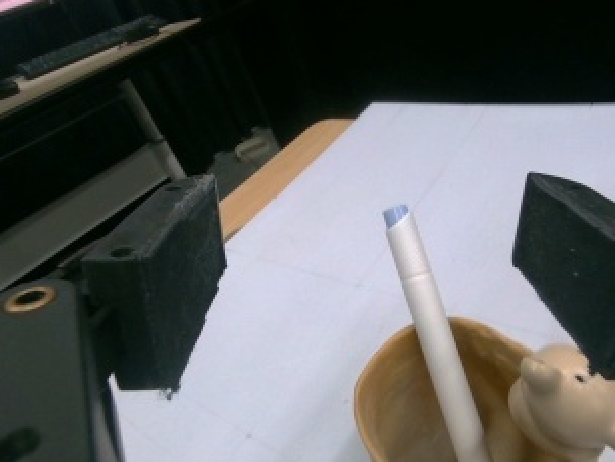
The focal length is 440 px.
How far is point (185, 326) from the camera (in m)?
0.090
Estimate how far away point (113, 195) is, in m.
1.573
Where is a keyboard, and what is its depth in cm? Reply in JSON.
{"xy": [65, 55], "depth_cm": 120.7}
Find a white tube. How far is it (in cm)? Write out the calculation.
Pixel: (447, 370)
Edge pixels: (420, 346), (453, 335)
Span in pixels = √((453 - 420)² + (346 - 335)²) = 35 px
True span ≈ 1.3 cm
Depth = focal length · true span / span in pixels = 440 · 1.3 / 35 = 16.3 cm
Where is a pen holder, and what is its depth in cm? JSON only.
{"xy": [402, 428], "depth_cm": 18.5}
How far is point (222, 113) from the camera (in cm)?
215.5
